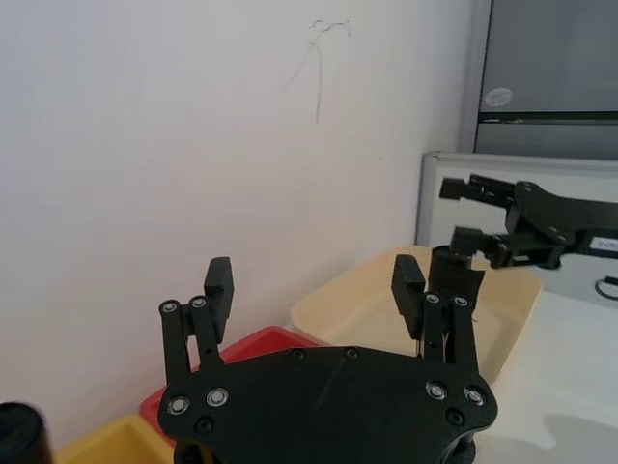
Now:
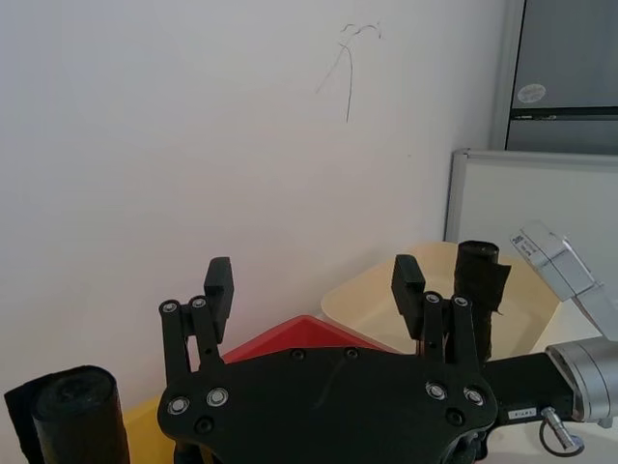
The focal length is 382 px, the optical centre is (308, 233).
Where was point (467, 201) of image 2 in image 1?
[438, 204]
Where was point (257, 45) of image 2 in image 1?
[218, 39]
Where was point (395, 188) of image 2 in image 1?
[366, 192]
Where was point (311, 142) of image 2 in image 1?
[279, 144]
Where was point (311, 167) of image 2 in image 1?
[279, 170]
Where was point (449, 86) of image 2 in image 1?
[419, 88]
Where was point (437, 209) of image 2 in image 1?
[409, 212]
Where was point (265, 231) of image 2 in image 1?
[229, 239]
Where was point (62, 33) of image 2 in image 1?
out of view
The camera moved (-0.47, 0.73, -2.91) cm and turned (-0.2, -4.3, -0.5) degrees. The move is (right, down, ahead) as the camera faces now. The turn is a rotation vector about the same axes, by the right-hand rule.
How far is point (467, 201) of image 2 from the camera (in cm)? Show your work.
Match in image 1: (438, 204)
Lens distortion: small
Without the rotation = (438, 204) rotated by (0.2, 4.3, 0.5) degrees = (471, 203)
Disparity in x = 471 − 467 = 4 px, too small to triangulate
Estimated depth ≈ 98.2 cm
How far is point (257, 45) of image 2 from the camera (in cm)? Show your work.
Match in image 1: (218, 39)
Lens distortion: small
Without the rotation = (218, 39) rotated by (0.2, 4.3, 0.5) degrees = (249, 40)
Disparity in x = 249 − 257 = -8 px, too small to triangulate
Estimated depth ≈ 43.8 cm
